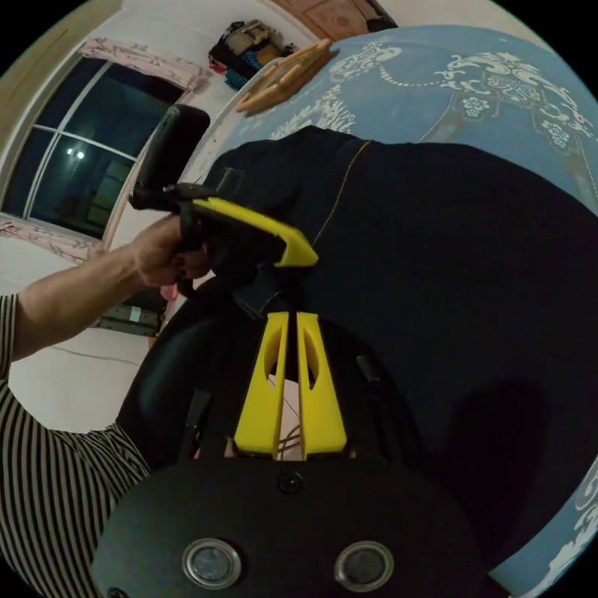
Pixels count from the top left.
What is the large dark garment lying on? It is lying on a blue cloth with a white floral pattern.
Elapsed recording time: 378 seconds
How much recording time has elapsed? 378 seconds
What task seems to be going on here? Handling or folding clothing with grippers
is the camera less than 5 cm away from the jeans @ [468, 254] No.
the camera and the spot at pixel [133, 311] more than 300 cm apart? No.
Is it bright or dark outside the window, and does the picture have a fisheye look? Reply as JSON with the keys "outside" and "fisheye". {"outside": "dark", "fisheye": true}
